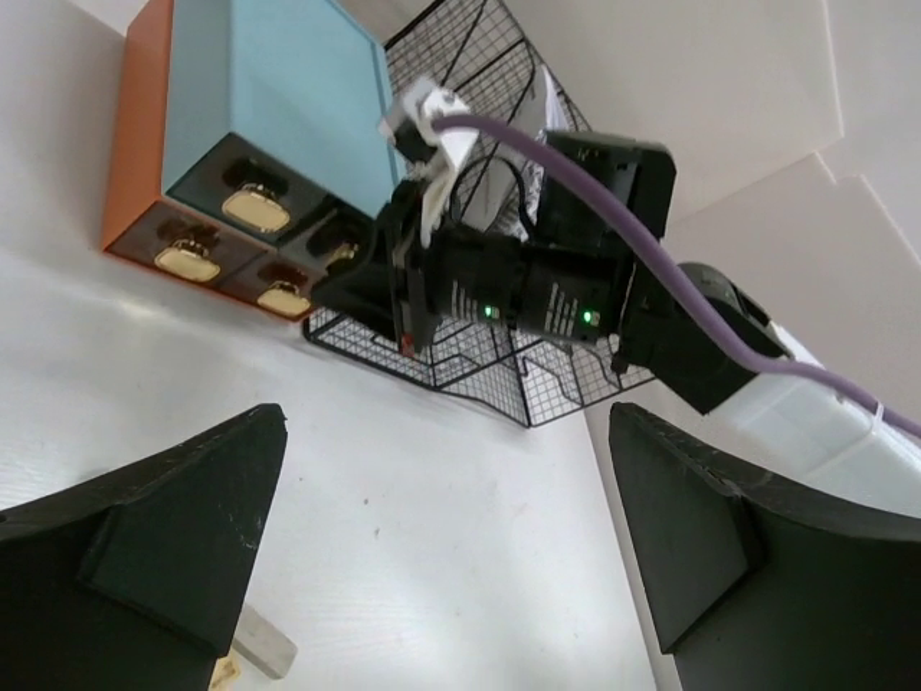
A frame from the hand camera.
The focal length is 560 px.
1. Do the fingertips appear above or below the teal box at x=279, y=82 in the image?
Below.
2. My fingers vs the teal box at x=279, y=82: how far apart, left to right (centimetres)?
Left 11.1cm.
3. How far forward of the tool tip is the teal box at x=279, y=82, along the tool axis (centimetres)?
Approx. 27.9cm.
